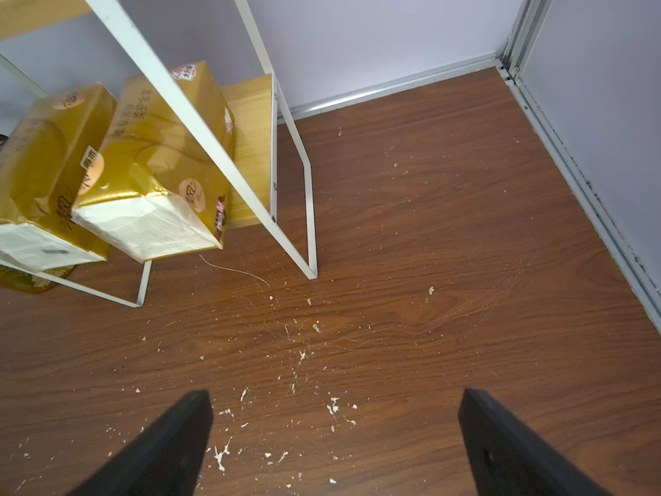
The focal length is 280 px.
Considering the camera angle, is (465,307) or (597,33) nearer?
(465,307)

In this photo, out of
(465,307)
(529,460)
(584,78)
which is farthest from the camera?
(584,78)

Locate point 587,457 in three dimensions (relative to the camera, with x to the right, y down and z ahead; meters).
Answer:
(0.255, 0.195, 0.283)

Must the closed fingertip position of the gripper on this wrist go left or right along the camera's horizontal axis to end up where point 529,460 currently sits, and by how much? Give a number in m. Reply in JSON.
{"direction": "right", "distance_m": 0.042}

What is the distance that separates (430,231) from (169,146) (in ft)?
1.130

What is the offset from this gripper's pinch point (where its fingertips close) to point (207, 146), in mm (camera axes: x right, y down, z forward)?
(-77, -112, 82)

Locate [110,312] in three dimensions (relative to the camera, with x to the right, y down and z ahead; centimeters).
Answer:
(-36.8, 10.0, 45.3)

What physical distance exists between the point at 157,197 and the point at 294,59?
1.364 ft

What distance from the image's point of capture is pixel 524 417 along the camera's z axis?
305 millimetres

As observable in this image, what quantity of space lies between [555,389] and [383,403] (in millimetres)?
186

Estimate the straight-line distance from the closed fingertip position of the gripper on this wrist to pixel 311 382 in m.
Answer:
0.283

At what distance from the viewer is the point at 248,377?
37.0cm

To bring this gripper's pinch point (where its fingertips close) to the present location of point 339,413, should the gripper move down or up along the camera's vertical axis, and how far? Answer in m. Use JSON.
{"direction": "down", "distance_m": 0.135}

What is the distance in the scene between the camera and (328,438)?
0.326m

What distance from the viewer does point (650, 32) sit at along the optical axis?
0.328 metres

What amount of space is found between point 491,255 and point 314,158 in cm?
32.2

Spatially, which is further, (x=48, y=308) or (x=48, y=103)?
(x=48, y=308)

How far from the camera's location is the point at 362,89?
21.93 inches

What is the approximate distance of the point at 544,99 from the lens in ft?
1.647

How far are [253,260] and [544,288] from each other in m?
0.403

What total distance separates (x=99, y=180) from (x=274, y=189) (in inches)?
5.40

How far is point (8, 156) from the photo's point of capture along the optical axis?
0.218 m

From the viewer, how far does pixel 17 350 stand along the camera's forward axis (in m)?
0.454

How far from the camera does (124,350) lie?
0.418m

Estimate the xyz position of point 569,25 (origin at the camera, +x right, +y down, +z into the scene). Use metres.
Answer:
(0.358, -0.314, 0.430)

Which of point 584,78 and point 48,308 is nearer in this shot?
point 584,78

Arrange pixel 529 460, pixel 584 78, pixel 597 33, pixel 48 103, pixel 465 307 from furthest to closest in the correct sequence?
1. pixel 584 78
2. pixel 597 33
3. pixel 465 307
4. pixel 48 103
5. pixel 529 460
